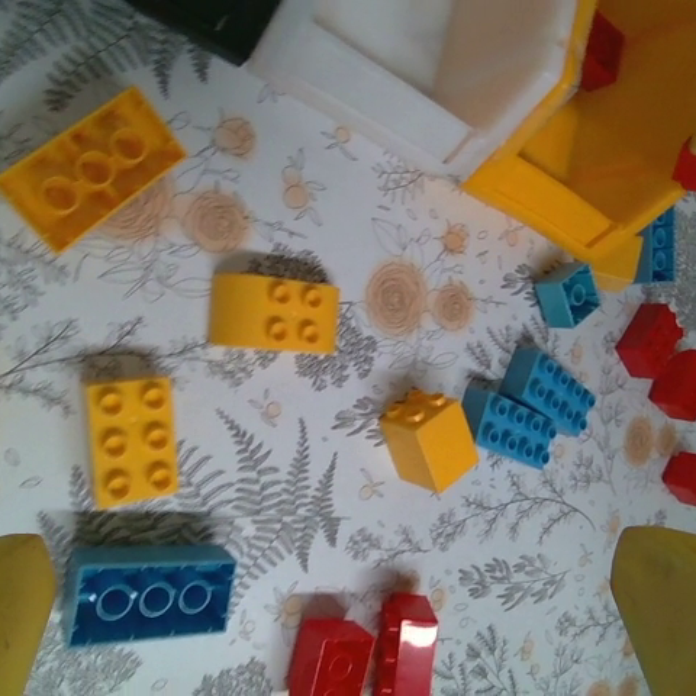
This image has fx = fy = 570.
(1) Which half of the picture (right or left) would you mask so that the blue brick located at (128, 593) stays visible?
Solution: right
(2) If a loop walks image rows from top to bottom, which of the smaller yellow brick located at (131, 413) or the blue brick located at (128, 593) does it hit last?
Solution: the blue brick
